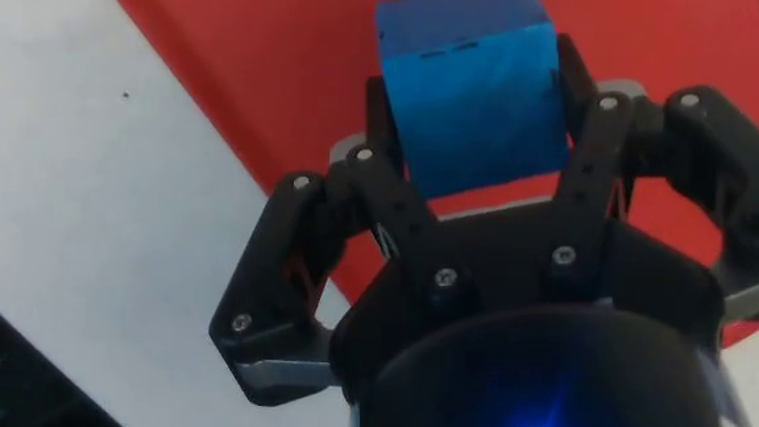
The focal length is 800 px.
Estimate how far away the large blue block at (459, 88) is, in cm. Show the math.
Actual size ≈ 4.4 cm
Endpoints: (392, 103), (558, 66)
Apparent size = √((558 - 392)² + (103 - 66)²) = 170 px
Depth = focal length · actual size / apparent size = 800 · 4.4 / 170 = 20.7 cm
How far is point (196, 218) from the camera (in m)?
0.447
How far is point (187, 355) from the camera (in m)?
0.519
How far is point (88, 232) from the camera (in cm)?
45.6
